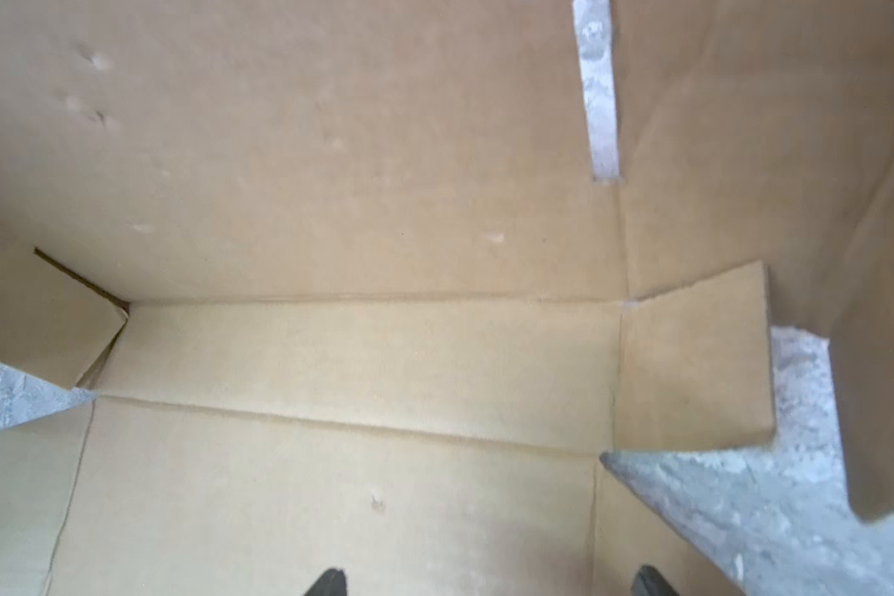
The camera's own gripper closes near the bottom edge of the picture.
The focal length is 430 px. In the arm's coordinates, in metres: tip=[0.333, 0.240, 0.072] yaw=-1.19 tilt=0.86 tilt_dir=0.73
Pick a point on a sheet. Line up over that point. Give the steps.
Sheet: pixel (368, 204)
Where the gripper would land: (541, 560)
Gap right in the picture ≈ -0.033 m
Gap up in the picture ≈ 0.097 m
Picture right, in the arm's axes = (cos(yaw), sin(yaw)) = (cos(-1.19), sin(-1.19)) = (0.372, -0.928)
Picture up, in the arm's axes = (-sin(yaw), cos(yaw)) = (0.928, 0.372)
Move = gap right * picture right + gap up * picture up = -0.033 * (0.372, -0.928) + 0.097 * (0.928, 0.372) = (0.078, 0.067) m
New position = tip + move = (0.333, 0.240) + (0.078, 0.067) = (0.411, 0.307) m
Distance to move = sqrt(0.078^2 + 0.067^2) = 0.103 m
Already lined up (within 0.02 m)? 0.103 >= 0.02, so no
